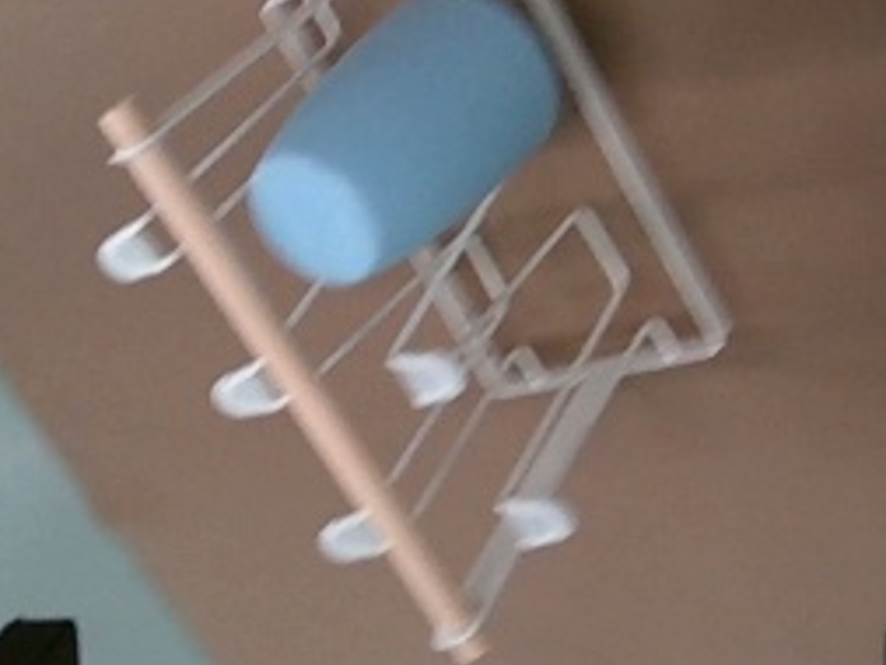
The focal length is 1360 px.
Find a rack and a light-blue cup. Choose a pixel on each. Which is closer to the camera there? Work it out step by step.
Rack: pixel (569, 292), depth ≈ 64.7 cm
Light-blue cup: pixel (443, 99), depth ≈ 50.0 cm
Depths: 50.0 < 64.7
Closer to the camera: light-blue cup
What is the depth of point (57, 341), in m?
0.826
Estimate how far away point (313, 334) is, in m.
0.730
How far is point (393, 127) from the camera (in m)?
0.475
